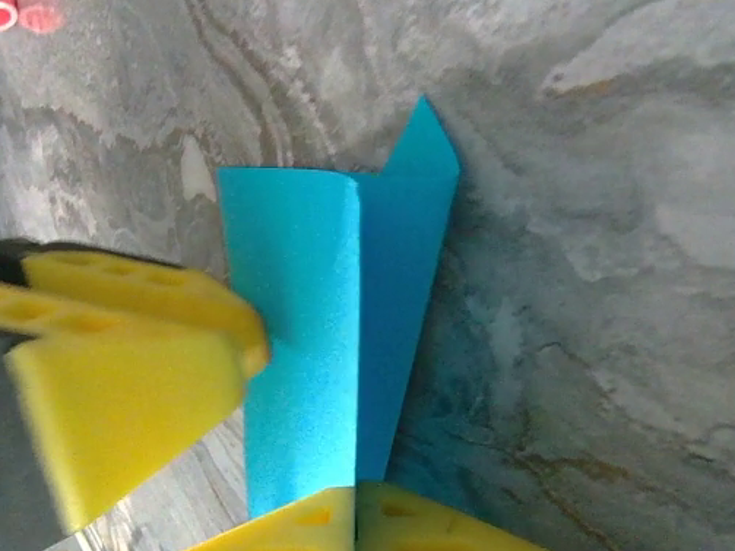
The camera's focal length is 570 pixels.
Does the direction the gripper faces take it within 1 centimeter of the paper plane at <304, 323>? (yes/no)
No.
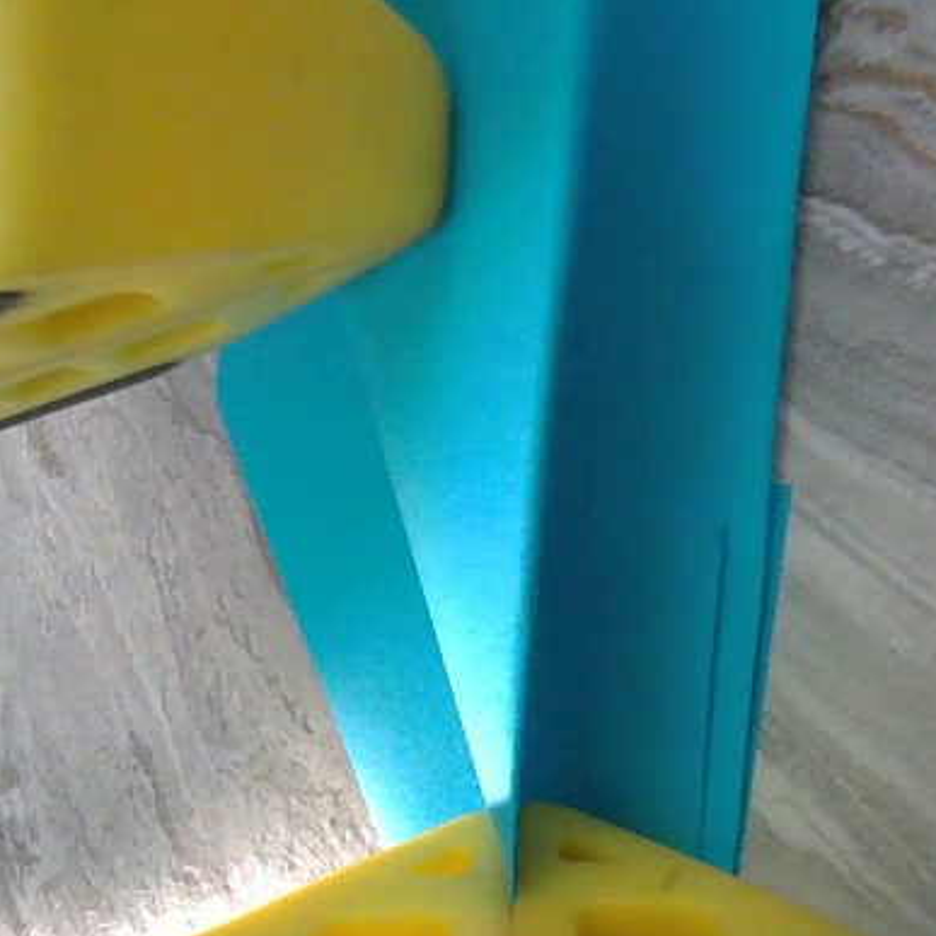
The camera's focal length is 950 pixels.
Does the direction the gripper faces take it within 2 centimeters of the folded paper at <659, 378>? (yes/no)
No.
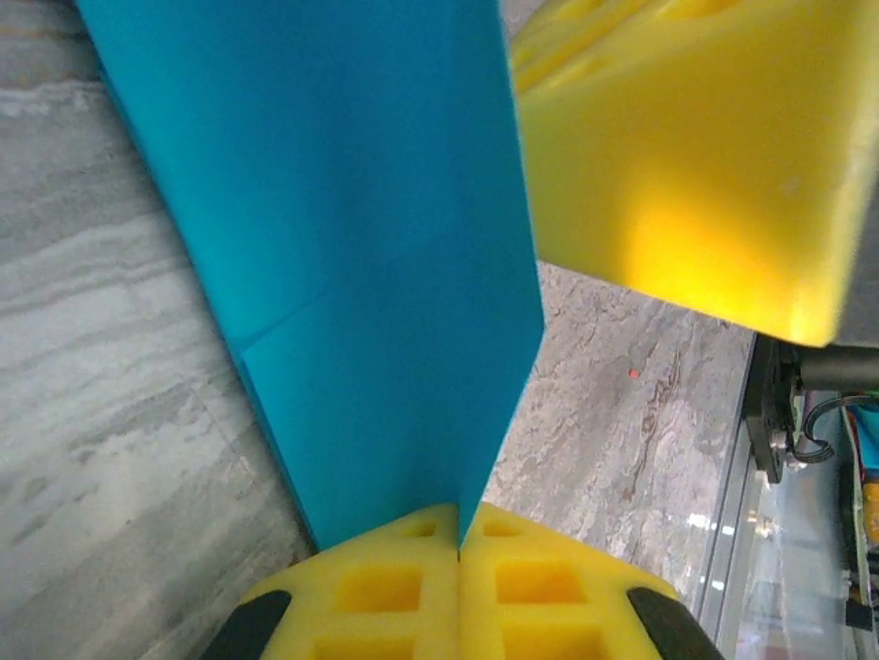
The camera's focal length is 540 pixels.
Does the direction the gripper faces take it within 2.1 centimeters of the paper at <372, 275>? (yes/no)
No.
